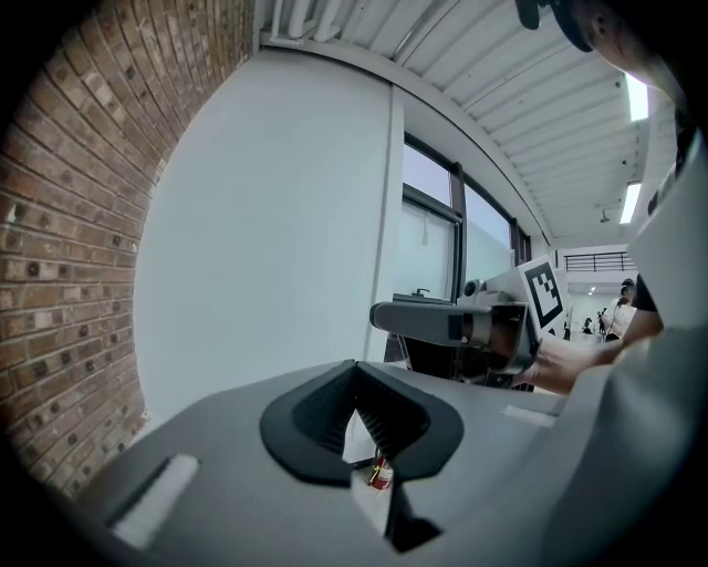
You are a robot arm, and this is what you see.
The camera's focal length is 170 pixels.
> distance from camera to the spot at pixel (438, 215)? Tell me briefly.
The distance between the lens and the spot at pixel (438, 215) is 1.31 meters.
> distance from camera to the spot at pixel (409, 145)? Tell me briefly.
The distance between the lens and the spot at pixel (409, 145) is 1.30 meters.
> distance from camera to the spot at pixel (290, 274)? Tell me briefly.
The distance between the lens and the spot at pixel (290, 274) is 0.64 meters.
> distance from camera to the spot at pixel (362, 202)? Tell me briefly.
The distance between the lens and the spot at pixel (362, 202) is 0.75 meters.
